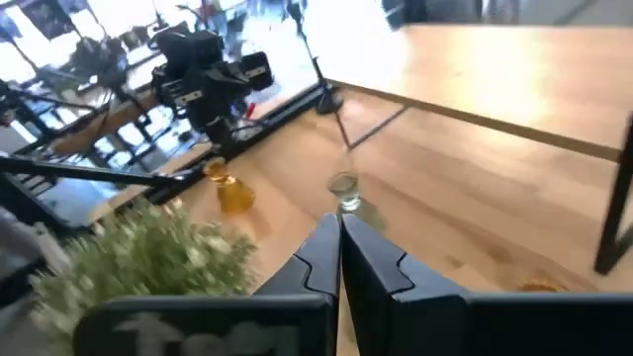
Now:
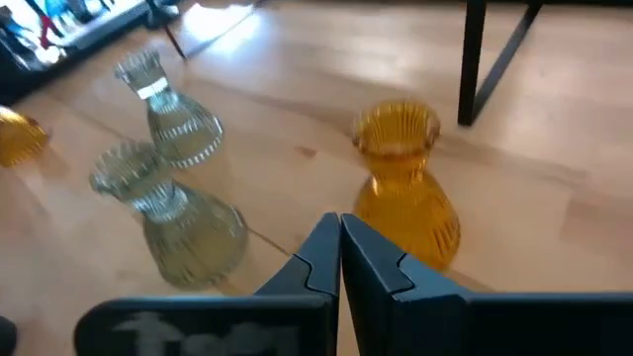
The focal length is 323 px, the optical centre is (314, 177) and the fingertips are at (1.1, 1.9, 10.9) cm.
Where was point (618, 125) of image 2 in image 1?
out of view
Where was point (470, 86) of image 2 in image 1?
[611, 234]
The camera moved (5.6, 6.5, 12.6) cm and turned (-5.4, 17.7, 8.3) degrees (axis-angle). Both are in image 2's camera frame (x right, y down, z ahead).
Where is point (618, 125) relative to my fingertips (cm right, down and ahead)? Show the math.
Same point in image 1: out of view, so can't triangulate
Depth by eye ≈ 21.8 cm
Right of the camera ≈ 20.8 cm
Down from the camera ≈ -3.6 cm
Offset = (right, down, depth) − fingertips = (20.8, -3.6, 21.8) − (1.1, 1.9, 10.9) = (19.7, -5.5, 10.9) cm
Between the fingers? no
